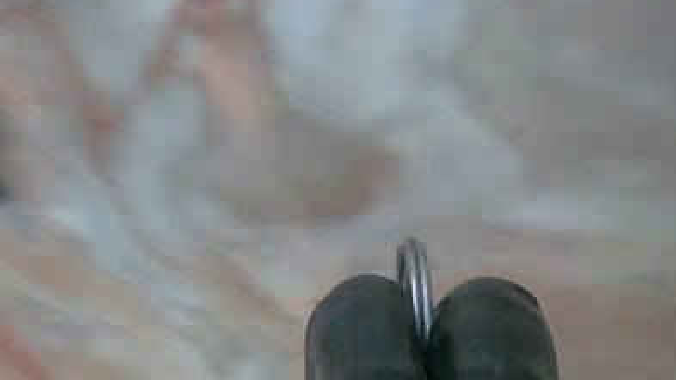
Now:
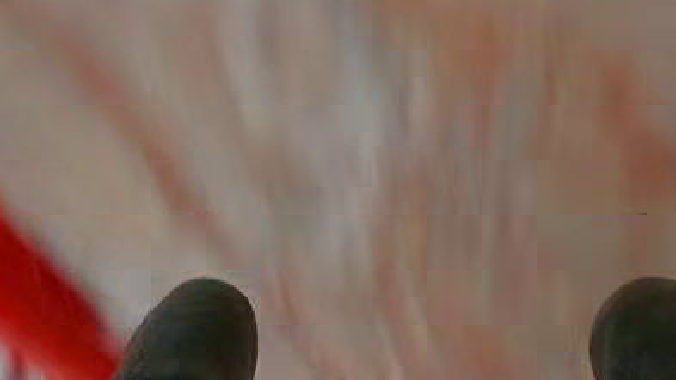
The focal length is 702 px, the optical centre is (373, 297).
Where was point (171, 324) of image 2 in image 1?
on the gripper
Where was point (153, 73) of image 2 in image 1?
out of view
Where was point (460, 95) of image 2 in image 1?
out of view
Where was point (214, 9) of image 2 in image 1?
out of view
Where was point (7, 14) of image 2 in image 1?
out of view
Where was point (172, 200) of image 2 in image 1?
out of view
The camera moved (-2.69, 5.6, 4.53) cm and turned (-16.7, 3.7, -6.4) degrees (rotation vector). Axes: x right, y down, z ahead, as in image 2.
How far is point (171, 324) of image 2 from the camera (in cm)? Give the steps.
Match in image 1: it moves with the camera, so can't triangulate
Depth by eye ≈ 8.8 cm
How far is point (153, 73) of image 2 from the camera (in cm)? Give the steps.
Match in image 1: out of view, so can't triangulate
Depth by eye ≈ 29.1 cm
